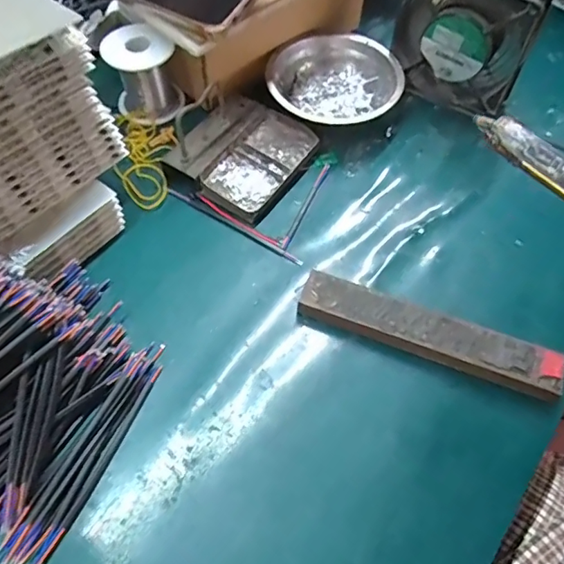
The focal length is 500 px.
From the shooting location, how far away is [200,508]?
0.318 m

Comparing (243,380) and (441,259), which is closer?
(243,380)

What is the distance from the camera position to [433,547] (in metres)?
0.310

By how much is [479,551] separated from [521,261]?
231 mm

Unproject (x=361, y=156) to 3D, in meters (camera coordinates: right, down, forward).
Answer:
(0.076, -0.120, 0.479)

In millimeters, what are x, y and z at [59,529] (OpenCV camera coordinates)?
(-137, 153, 306)

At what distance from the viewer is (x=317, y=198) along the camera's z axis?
0.448 metres

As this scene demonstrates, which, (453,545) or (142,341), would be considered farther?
(142,341)

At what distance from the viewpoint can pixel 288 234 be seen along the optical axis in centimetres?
42.8

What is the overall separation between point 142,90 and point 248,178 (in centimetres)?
14.2

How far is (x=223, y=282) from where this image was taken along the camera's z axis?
407mm

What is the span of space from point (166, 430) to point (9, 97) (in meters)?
0.239

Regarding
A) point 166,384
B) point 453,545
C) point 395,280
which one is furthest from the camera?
point 395,280

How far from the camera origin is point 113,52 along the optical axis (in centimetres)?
45.3

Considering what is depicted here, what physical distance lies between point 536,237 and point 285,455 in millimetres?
287

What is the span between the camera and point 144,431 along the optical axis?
341mm

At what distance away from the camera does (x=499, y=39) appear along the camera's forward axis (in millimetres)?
443

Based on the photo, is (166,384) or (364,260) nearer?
(166,384)

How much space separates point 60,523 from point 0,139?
251 mm

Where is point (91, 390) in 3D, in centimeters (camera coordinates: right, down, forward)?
(-13.0, 7.4, 33.9)

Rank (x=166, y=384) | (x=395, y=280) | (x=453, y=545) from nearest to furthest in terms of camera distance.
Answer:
1. (x=453, y=545)
2. (x=166, y=384)
3. (x=395, y=280)

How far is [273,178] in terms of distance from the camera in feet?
1.464

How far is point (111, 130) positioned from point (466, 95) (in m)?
0.336
